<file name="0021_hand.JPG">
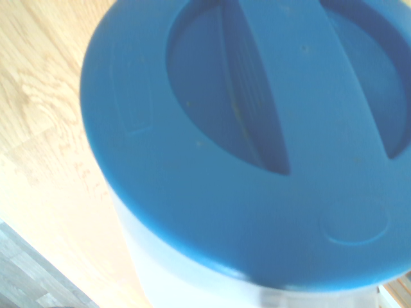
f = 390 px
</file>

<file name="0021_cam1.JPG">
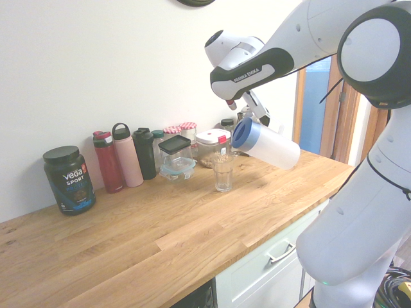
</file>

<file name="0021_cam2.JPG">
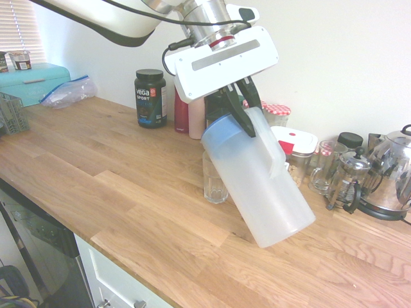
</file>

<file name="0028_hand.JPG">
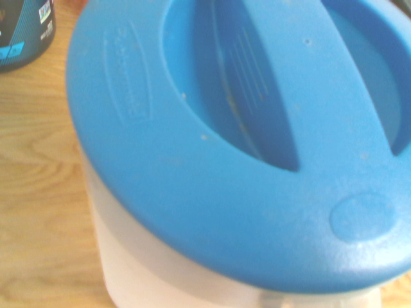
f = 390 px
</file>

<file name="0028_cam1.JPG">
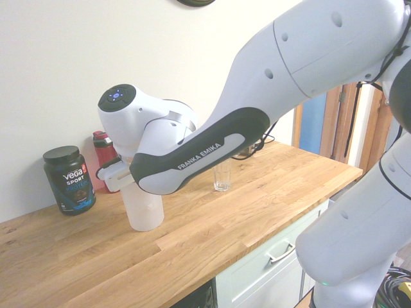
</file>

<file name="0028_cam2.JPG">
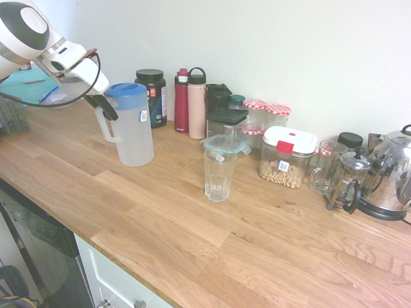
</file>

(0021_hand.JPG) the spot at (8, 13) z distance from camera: 28 cm
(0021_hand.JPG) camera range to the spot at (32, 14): 28 cm
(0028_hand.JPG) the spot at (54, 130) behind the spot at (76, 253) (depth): 5 cm
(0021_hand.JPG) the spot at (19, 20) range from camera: 28 cm
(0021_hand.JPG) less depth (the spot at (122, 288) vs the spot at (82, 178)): the spot at (82, 178)
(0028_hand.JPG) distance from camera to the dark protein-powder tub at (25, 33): 36 cm
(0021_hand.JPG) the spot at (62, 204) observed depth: 36 cm
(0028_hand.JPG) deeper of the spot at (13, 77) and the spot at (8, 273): the spot at (13, 77)
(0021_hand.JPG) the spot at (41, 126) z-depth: 32 cm
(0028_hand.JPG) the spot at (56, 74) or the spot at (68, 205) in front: the spot at (68, 205)
